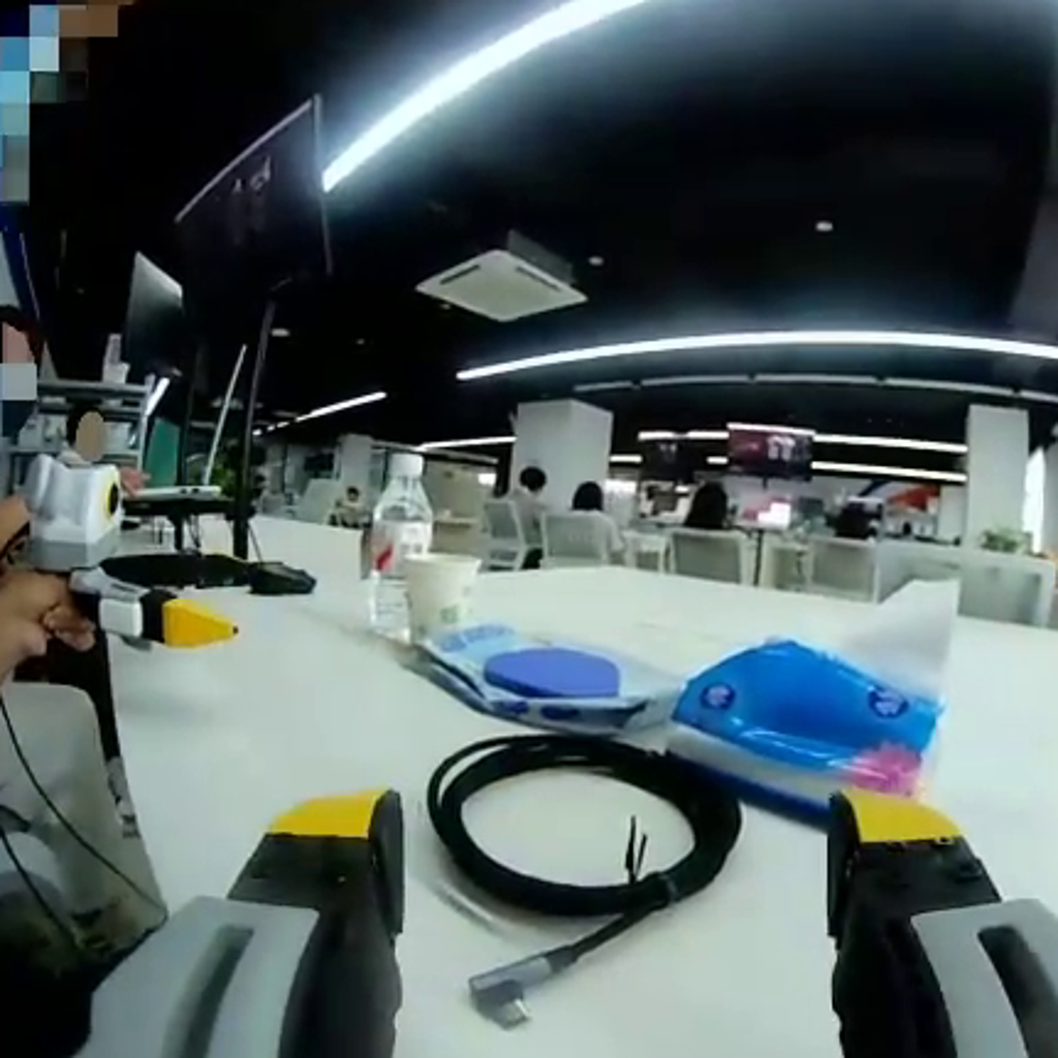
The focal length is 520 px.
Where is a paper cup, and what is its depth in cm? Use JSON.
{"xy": [440, 583], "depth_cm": 43.1}
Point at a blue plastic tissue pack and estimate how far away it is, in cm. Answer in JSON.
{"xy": [511, 676], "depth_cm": 37.6}
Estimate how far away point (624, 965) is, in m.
0.129
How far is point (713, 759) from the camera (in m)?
0.253
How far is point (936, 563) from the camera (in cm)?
109.1
